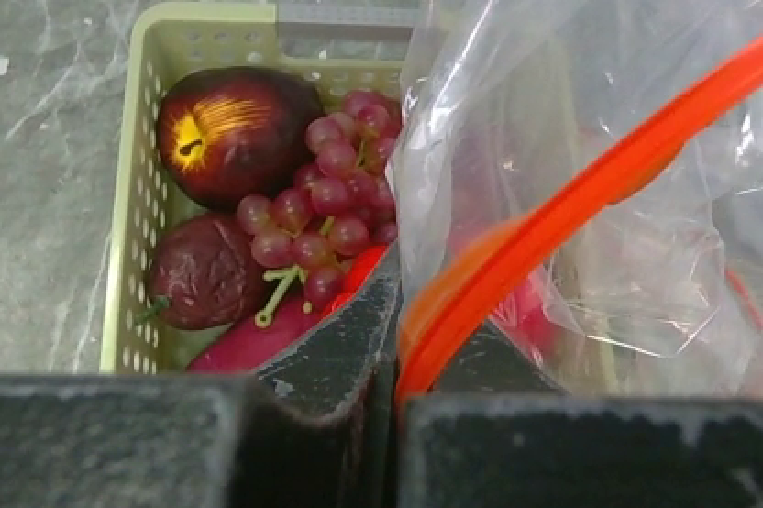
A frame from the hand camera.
The width across the red apple near 232,123 works out to 6.9 centimeters.
Side to side, the width of the dark fruit near 208,283 is about 4.5 centimeters.
The distance separating the dark fruit near 208,283 and the red apple near 232,123 is roughly 7.2 centimeters.
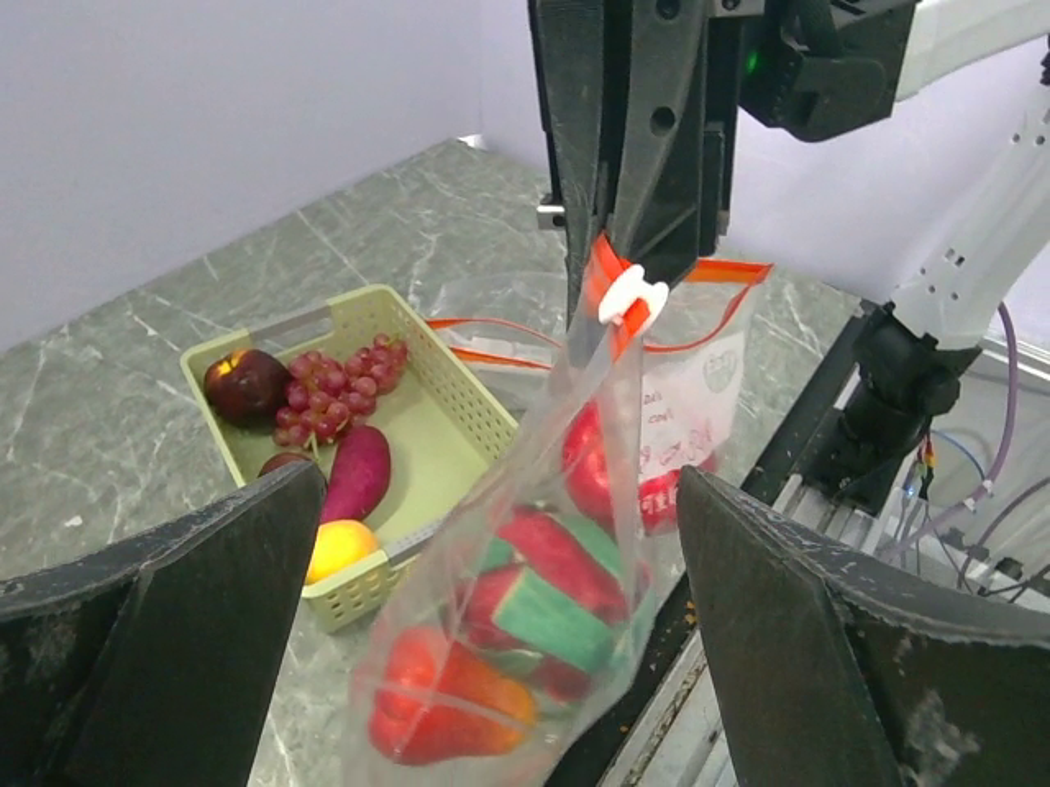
The width across the dark red apple near 246,381 works out to 7.3 centimeters.
The distance separating the purple sweet potato near 358,482 and the dark red apple near 246,381 is roughly 13.7 centimeters.
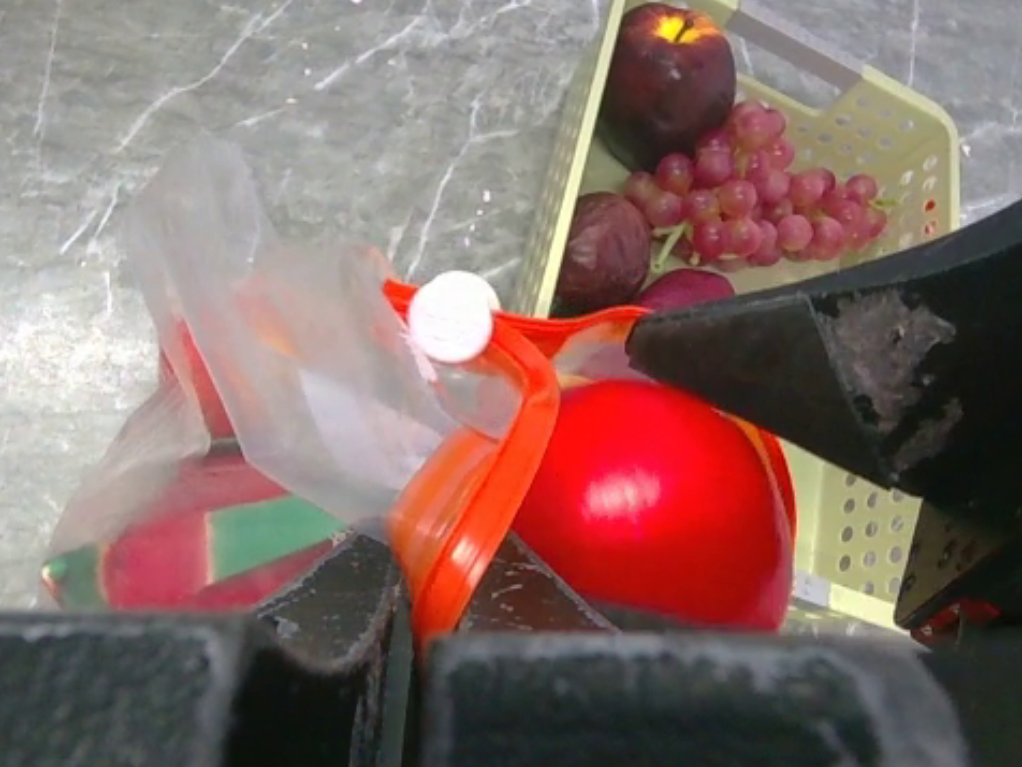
The width across the food near 670,78 works out to 6.2 centimeters.
